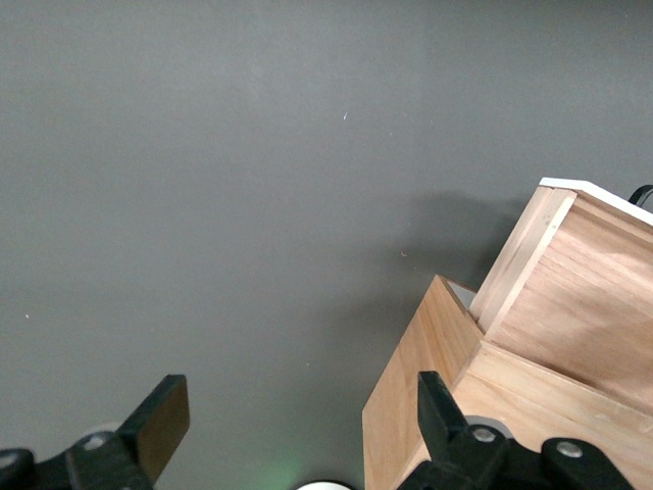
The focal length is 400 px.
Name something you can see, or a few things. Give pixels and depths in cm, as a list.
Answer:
- box (405, 393): 49.3 cm

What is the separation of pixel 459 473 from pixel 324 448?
64.9 centimetres

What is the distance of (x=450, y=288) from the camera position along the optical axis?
20.72 inches

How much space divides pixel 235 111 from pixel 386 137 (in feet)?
0.673

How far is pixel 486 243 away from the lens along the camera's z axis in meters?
0.557

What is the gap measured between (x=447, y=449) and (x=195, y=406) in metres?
0.644

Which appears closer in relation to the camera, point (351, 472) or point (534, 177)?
point (534, 177)

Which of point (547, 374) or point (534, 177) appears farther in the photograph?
point (534, 177)

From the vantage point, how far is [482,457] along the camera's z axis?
3.78 inches

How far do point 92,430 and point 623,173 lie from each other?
92.2 cm

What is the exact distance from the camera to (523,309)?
1.463 feet

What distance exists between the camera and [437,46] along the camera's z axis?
1.620 ft

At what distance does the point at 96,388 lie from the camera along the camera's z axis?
0.661m

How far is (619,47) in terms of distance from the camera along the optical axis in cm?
48.2

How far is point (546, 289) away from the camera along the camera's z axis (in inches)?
17.21

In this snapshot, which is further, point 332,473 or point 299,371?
point 332,473

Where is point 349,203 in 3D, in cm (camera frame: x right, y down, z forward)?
(2.8, -6.4, 55.3)

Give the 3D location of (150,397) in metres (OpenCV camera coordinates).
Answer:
(-0.060, 0.049, 0.131)
